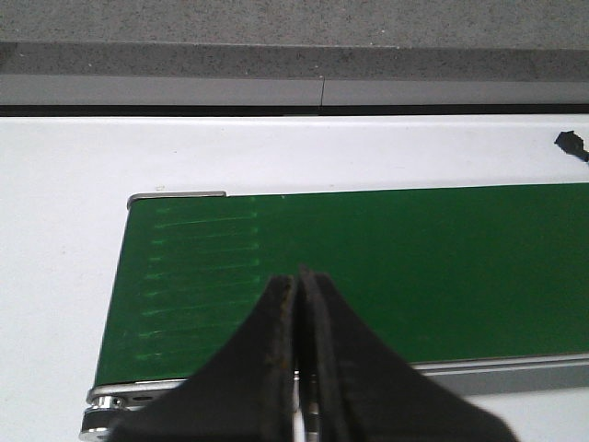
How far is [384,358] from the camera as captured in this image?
7.7 centimetres

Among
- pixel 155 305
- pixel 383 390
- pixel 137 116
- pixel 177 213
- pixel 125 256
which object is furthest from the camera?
pixel 137 116

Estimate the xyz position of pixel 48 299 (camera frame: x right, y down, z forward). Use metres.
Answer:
(-0.207, 0.083, 0.381)

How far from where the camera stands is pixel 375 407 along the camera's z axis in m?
0.063

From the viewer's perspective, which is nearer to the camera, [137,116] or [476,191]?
[476,191]

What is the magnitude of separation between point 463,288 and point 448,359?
5.7 cm

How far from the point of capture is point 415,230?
1.186ft

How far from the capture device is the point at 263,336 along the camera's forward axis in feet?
0.280

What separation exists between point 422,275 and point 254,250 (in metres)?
0.127

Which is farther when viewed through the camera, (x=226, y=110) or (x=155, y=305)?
(x=226, y=110)

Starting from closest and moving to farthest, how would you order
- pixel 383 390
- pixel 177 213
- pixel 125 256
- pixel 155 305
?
pixel 383 390
pixel 155 305
pixel 125 256
pixel 177 213

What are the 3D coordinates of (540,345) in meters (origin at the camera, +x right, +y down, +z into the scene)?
(0.163, 0.096, 0.303)

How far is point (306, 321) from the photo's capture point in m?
0.109

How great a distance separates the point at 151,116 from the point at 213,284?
0.294 meters

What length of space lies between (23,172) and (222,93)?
0.226 m

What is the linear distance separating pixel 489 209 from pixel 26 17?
19.98 inches

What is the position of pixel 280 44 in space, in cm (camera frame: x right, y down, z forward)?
(-1.6, -16.5, 47.9)

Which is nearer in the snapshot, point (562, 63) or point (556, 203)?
point (556, 203)

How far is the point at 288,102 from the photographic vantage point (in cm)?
54.9

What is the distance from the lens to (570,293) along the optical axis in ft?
1.080

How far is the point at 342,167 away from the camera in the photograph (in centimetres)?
50.2

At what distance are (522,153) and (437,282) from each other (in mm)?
276

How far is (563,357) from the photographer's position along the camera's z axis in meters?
0.298
